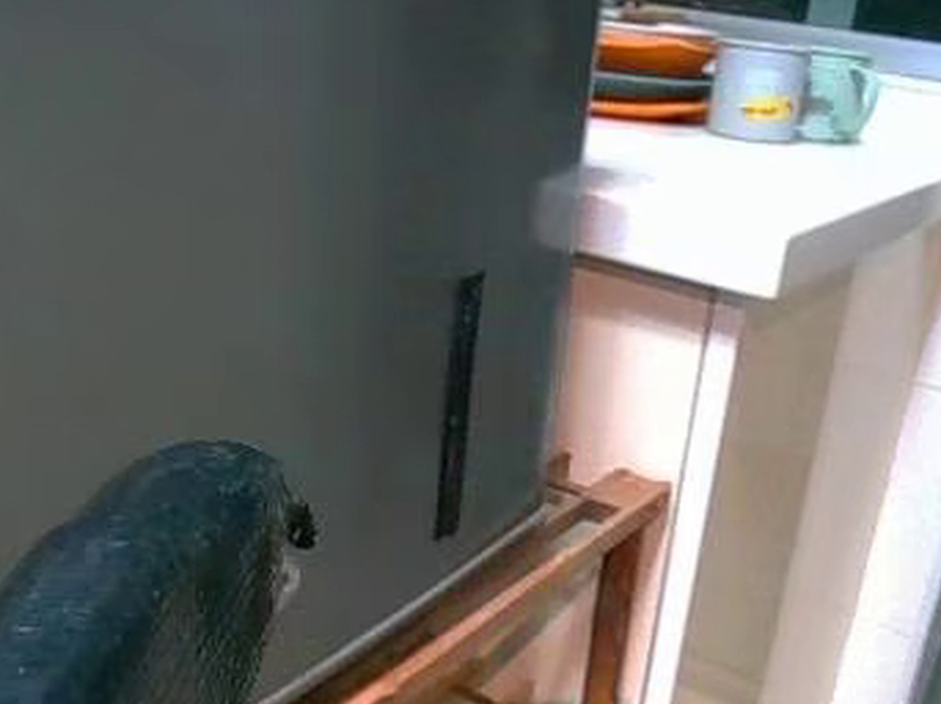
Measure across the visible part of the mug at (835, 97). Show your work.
Real span: about 6.2 cm
Opposite edges: (808, 94), (876, 103)
Apparent span = sqrt((876 - 808)^2 + (103 - 94)^2) = 69 px
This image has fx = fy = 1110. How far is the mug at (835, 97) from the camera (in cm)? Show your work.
Depth = focal length * real span / apparent span = 1110 * 6.2 / 69 = 99.7 cm
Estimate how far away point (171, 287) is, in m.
0.309
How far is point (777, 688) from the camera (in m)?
0.959
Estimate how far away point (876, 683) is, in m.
1.201
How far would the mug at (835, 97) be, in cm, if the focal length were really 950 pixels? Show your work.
Depth = focal length * real span / apparent span = 950 * 6.2 / 69 = 85.4 cm
